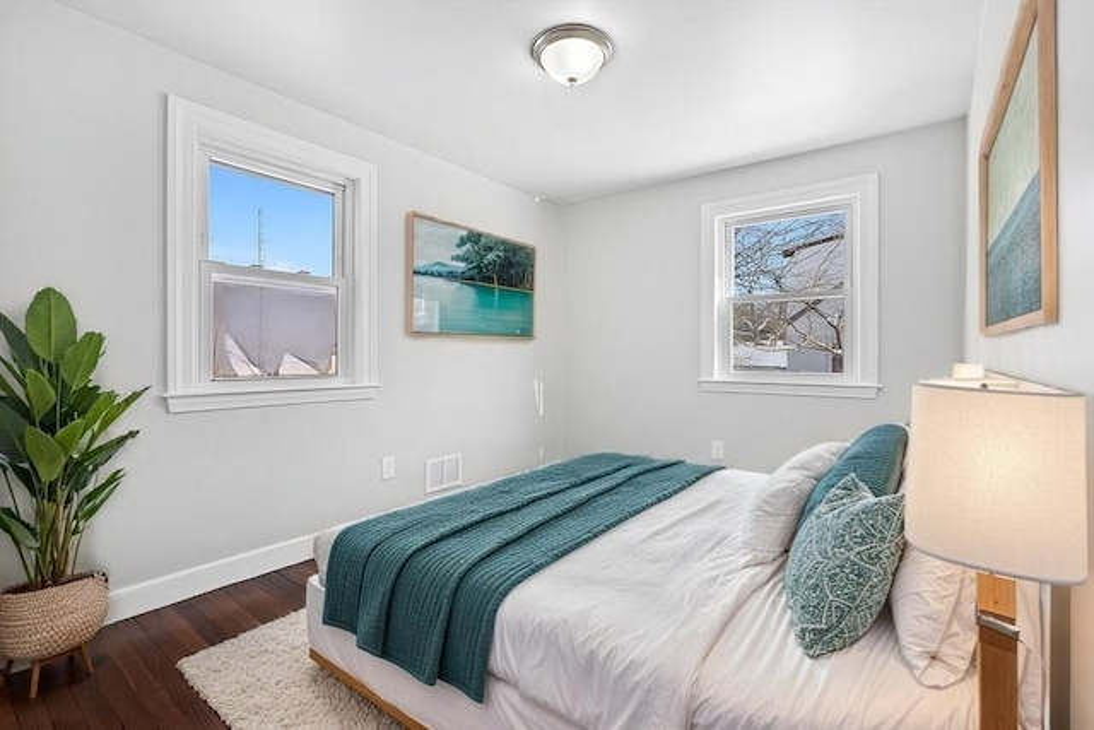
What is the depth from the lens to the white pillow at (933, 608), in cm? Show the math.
Opposite edges: (929, 555), (933, 687)
Actual size across the line of sight ≈ 26.0 cm
Apparent size = √((933 - 929)² + (687 - 555)²) = 132 px
Focal length ≈ 530 px
Depth = focal length · actual size / apparent size = 530 · 26.0 / 132 = 104.4 cm
